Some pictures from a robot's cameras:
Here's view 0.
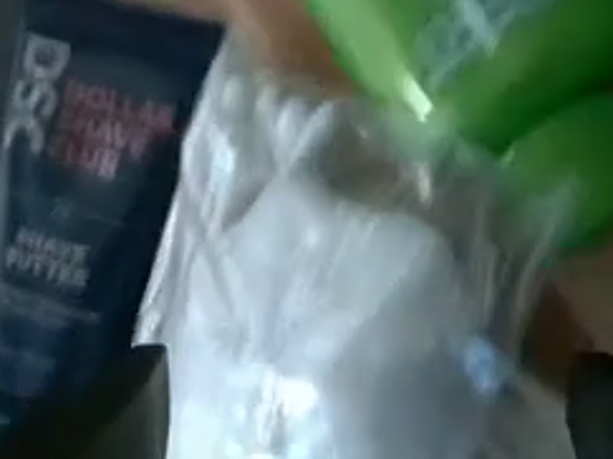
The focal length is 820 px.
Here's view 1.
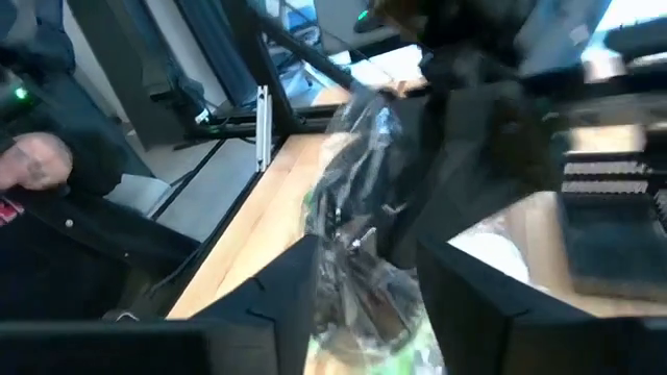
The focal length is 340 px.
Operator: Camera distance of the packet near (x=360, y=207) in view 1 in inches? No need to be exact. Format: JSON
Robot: {"answer_in": 6}
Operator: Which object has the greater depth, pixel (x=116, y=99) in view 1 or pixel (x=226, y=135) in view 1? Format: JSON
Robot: {"answer": "pixel (x=116, y=99) in view 1"}
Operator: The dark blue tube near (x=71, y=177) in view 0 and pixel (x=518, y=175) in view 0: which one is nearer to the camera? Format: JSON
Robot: {"answer": "pixel (x=518, y=175) in view 0"}
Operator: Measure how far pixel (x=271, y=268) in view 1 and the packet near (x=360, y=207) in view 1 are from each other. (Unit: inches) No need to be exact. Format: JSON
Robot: {"answer_in": 3}
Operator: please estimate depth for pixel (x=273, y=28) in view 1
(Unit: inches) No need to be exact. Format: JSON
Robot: {"answer_in": 20}
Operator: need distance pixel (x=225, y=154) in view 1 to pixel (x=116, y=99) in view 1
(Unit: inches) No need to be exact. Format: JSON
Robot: {"answer_in": 41}
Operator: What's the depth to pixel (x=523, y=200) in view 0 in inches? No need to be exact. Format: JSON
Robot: {"answer_in": 4}
